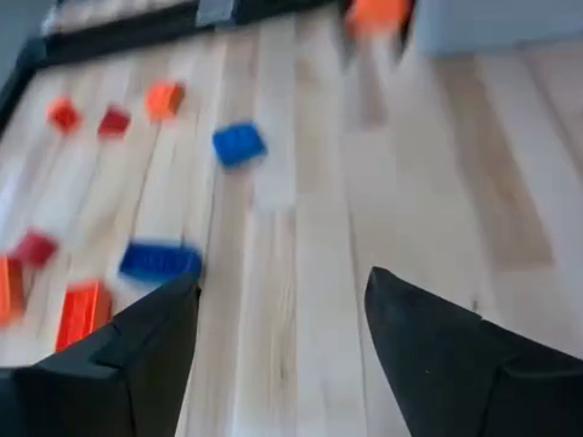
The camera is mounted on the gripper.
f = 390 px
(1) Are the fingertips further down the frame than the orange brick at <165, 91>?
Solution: Yep.
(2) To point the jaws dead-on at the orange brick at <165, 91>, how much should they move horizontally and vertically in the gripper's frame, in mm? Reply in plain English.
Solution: Move the gripper 102 millimetres left and 42 millimetres up.
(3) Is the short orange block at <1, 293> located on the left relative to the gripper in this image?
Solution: Yep
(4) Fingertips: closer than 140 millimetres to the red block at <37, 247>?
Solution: Nope
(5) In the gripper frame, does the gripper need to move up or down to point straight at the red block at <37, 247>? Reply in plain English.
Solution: In the tool frame, the vertical direction toward the red block at <37, 247> is down.
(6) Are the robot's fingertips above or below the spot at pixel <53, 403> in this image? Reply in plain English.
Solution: The robot's fingertips appear above the spot at pixel <53, 403> in the image.
